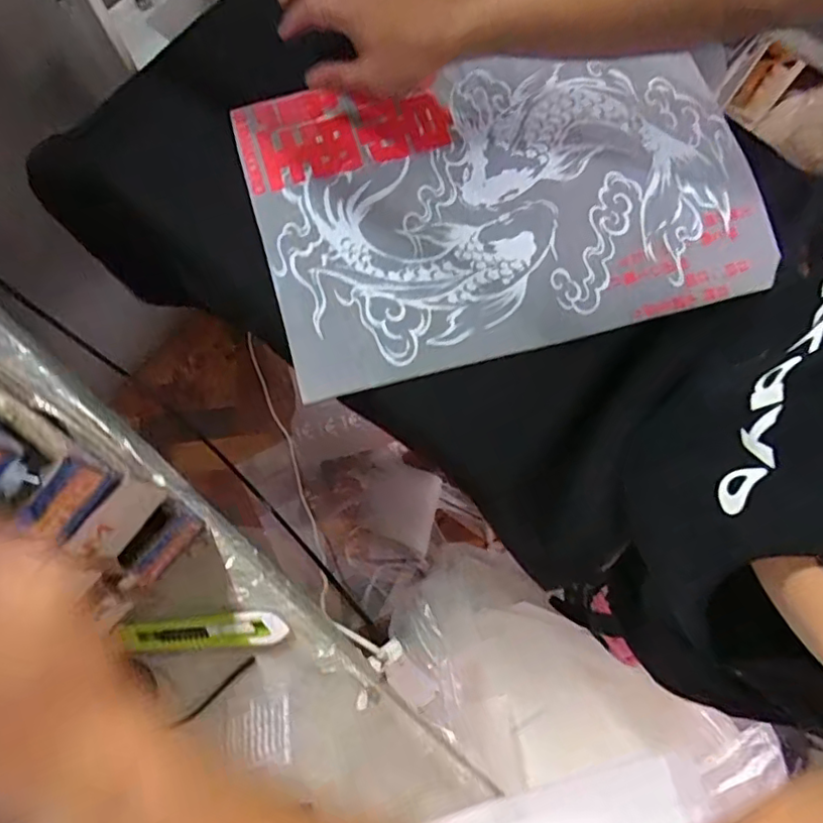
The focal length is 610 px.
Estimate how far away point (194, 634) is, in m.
0.541
